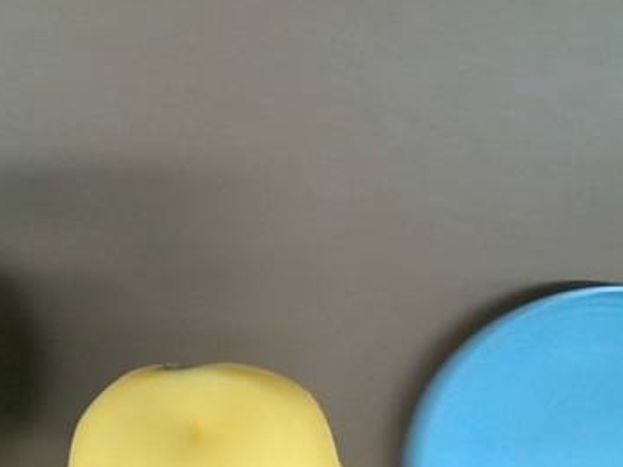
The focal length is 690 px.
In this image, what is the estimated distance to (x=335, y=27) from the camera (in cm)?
34.2

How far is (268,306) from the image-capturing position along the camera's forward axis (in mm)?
362

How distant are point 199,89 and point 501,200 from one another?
0.162 meters

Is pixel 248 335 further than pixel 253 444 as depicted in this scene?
Yes

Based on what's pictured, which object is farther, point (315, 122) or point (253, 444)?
point (315, 122)

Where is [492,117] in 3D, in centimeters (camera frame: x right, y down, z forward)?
(8.9, -5.7, 34.9)

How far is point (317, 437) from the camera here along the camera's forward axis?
135 millimetres

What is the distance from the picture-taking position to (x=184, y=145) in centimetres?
34.9

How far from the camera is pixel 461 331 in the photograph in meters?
0.364

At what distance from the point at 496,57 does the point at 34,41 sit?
22.8 cm

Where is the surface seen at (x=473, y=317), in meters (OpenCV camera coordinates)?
(0.084, 0.045, 0.363)

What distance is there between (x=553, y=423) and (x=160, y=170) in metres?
0.244

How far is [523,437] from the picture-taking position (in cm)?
36.3

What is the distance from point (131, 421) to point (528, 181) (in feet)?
0.902

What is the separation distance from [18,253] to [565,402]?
29.9 cm

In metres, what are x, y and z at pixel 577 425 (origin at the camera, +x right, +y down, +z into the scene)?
(0.140, 0.102, 0.364)

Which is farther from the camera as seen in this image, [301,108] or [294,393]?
[301,108]

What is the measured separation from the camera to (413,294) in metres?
0.362

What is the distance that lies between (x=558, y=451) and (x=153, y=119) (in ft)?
0.901

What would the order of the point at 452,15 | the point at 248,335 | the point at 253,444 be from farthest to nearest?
the point at 248,335 → the point at 452,15 → the point at 253,444

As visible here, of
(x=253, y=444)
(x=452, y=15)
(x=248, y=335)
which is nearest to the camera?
(x=253, y=444)

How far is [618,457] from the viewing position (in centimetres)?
36.7

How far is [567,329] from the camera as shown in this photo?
0.355 meters
